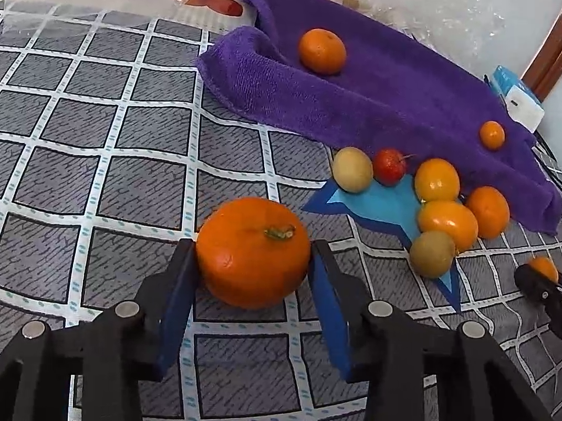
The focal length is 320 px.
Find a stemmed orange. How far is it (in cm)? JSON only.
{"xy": [254, 251], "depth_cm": 9.5}
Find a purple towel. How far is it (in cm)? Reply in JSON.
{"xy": [389, 95], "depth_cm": 27.5}
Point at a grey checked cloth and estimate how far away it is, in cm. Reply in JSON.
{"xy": [38, 137], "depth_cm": 13.7}
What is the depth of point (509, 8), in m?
0.428
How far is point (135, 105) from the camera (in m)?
0.171
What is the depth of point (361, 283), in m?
0.088
